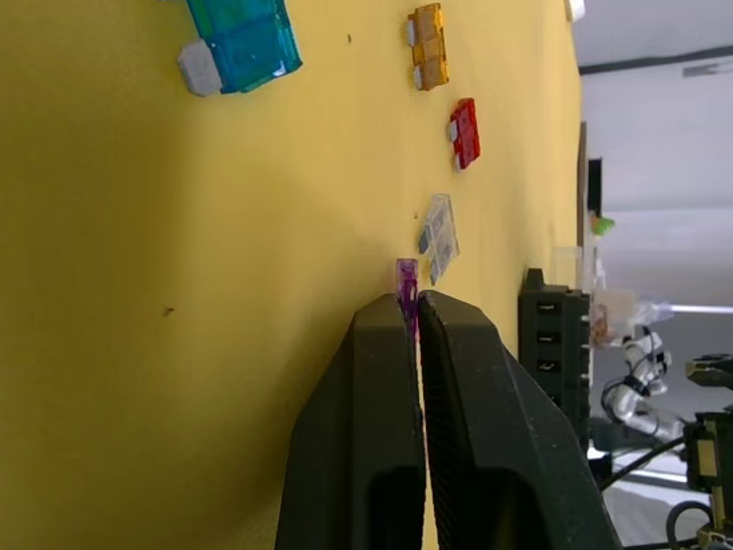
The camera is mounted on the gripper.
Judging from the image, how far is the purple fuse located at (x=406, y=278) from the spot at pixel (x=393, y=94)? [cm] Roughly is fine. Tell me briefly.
From the purple fuse located at (x=406, y=278) to the spot at pixel (x=393, y=94) it is 4 cm.
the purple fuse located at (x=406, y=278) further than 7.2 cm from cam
Yep.
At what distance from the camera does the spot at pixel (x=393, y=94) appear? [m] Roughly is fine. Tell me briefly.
The estimated depth of the spot at pixel (x=393, y=94) from the camera is 0.11 m.
